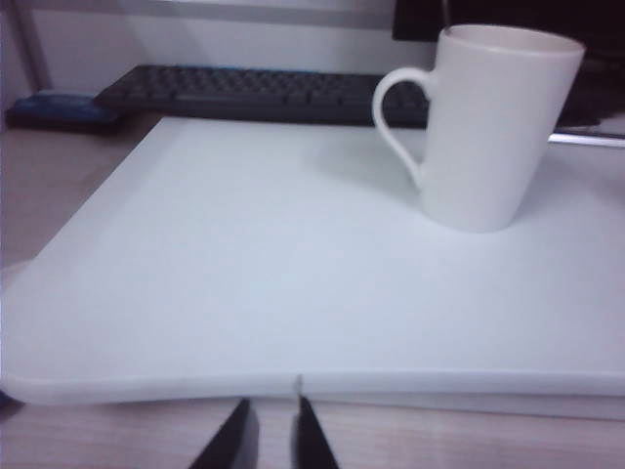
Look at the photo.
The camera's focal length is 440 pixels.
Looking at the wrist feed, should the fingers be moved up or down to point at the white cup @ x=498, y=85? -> Up
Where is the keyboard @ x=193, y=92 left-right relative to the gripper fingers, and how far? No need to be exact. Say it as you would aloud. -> Left by thirteen centimetres
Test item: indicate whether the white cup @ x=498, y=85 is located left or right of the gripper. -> Right
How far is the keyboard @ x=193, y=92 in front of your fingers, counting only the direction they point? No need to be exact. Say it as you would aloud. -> Forty-two centimetres
